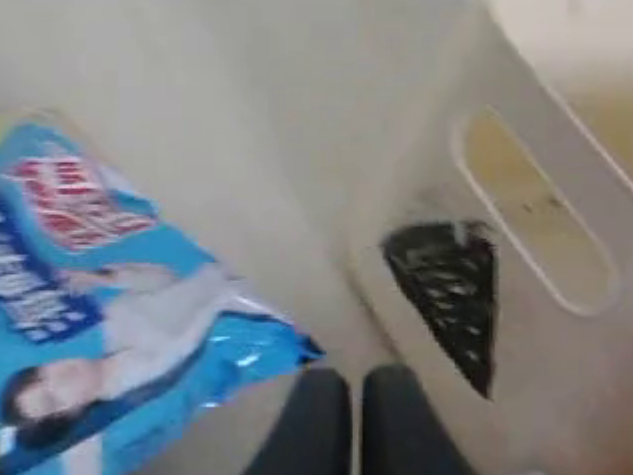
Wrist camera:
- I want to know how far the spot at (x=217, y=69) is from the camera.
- Roughly 49.1 centimetres from the viewpoint.
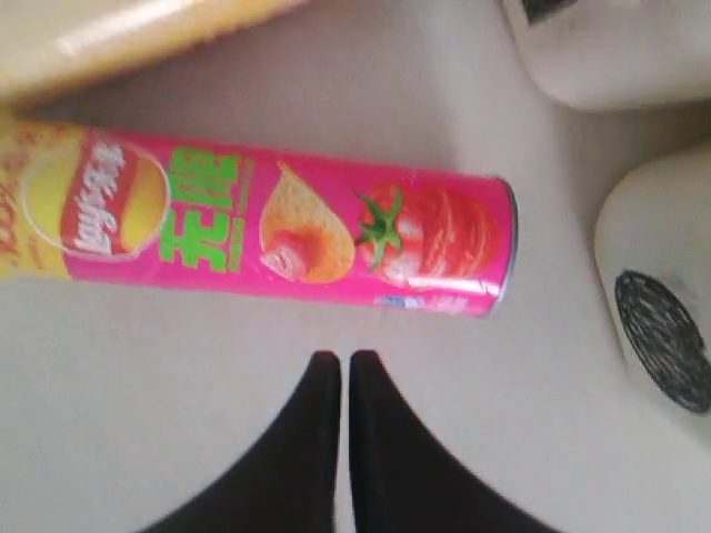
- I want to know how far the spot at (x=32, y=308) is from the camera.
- Roughly 26.7 centimetres from the viewpoint.
